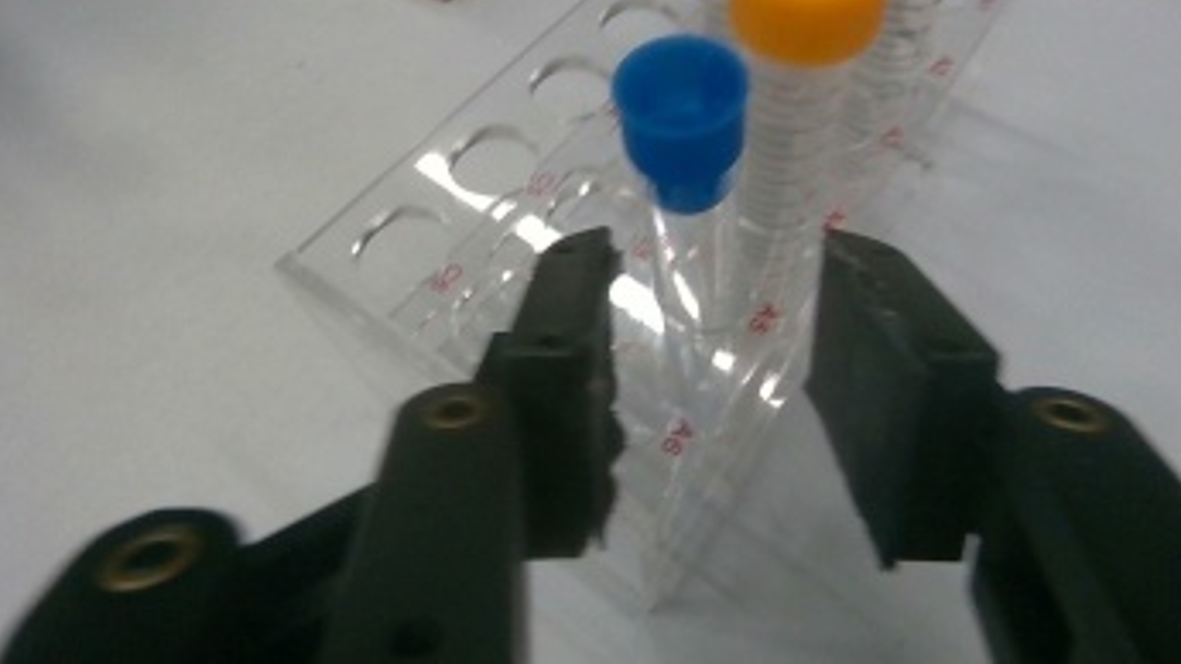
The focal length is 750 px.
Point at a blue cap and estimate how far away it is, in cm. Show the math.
Position in the image: (682, 80)
Edge pixels: (621, 124), (741, 124)
Apparent size = 741 - 621 = 120 px
True size: about 1.4 cm
Depth = focal length * true size / apparent size = 750 * 1.4 / 120 = 8.8 cm
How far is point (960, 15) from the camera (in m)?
0.16
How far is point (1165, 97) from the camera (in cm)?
24.0
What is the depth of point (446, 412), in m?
0.07
